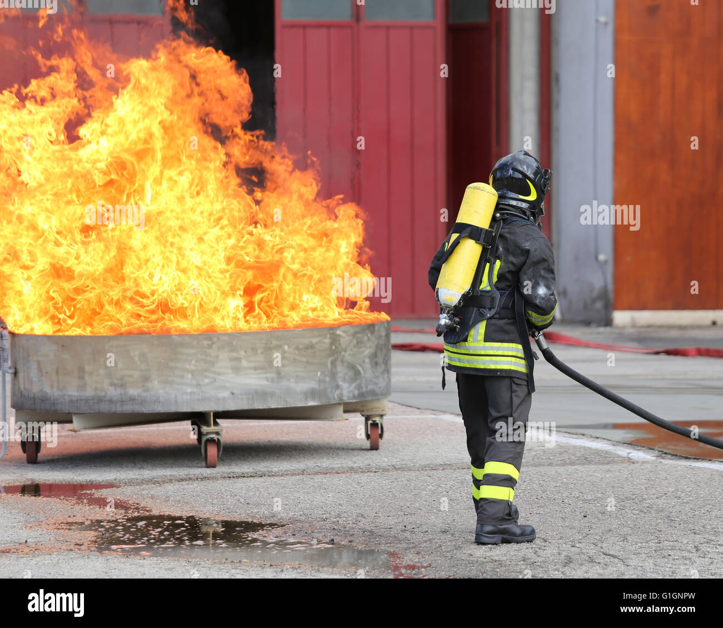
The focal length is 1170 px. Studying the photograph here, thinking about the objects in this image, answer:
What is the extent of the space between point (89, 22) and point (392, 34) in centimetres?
525

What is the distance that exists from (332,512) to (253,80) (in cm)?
1585

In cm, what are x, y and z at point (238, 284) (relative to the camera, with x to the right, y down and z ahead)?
(-86, -21, 812)

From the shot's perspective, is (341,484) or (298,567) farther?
(341,484)

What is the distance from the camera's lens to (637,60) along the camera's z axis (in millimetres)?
19844

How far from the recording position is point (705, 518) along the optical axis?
19.2ft

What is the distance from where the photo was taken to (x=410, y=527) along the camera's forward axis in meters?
5.73

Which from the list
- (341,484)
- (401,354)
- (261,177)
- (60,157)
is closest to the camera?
(341,484)

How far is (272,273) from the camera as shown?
8.27 meters

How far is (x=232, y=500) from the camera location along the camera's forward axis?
6457 millimetres

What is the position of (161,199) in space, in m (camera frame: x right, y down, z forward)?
(-1.40, -0.80, 8.14)

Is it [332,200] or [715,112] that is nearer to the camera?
[332,200]

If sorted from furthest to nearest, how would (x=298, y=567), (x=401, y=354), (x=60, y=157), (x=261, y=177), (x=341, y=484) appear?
(x=261, y=177), (x=401, y=354), (x=60, y=157), (x=341, y=484), (x=298, y=567)

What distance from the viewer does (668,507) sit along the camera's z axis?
6.13 metres

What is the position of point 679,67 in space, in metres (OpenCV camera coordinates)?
(5.45, -4.23, 19.97)

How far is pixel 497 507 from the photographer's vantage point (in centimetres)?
540

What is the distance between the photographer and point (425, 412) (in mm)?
10312

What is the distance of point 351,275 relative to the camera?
871 cm

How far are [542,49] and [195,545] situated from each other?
16938 millimetres

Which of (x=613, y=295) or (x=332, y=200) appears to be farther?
(x=613, y=295)

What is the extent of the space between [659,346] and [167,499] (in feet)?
39.3

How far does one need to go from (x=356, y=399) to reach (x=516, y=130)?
1373cm

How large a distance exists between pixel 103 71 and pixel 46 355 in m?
7.80
